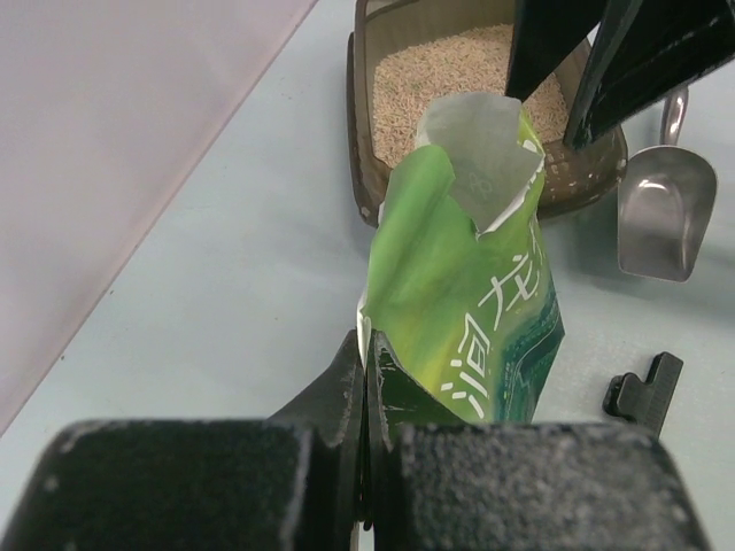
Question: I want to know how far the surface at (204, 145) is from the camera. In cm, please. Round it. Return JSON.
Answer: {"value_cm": 63}

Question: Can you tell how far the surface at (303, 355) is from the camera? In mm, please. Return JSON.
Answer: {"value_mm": 457}

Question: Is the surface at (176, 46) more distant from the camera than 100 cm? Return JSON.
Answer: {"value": false}

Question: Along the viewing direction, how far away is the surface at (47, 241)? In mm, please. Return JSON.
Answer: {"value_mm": 486}

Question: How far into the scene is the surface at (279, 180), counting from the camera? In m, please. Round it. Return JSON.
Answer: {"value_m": 0.57}

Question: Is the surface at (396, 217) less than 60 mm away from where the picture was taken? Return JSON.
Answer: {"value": false}

